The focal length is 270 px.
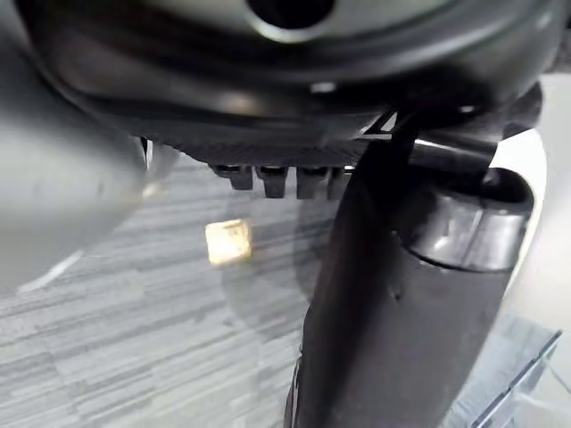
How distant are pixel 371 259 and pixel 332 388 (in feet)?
0.105

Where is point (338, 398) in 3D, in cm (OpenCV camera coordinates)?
(1.0, 3.7, 6.0)

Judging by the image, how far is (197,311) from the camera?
0.821 metres

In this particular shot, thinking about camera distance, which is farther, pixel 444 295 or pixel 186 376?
pixel 186 376

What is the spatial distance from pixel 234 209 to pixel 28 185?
671mm

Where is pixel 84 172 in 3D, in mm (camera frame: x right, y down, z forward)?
(-80, -22, 102)

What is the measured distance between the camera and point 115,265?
2.132ft

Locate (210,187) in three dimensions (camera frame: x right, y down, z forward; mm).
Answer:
(-222, -112, 697)

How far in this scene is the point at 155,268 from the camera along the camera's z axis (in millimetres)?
703

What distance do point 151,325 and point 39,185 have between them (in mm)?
791

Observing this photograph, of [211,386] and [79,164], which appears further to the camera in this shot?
[211,386]

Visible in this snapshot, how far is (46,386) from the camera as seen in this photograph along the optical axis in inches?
26.32

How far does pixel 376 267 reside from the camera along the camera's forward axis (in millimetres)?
50

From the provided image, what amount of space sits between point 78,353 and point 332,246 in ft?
2.908

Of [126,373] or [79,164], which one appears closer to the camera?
[79,164]

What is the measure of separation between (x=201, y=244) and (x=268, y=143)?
0.723 metres

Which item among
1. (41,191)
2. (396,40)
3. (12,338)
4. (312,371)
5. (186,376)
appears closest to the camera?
(396,40)

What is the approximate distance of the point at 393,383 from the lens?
0.179 ft

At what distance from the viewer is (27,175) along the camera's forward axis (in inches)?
3.39

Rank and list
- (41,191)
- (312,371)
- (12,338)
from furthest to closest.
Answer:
(12,338) → (41,191) → (312,371)

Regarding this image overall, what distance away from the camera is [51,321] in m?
0.623

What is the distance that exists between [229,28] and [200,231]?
0.732 meters

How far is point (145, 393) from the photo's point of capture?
2.755 ft
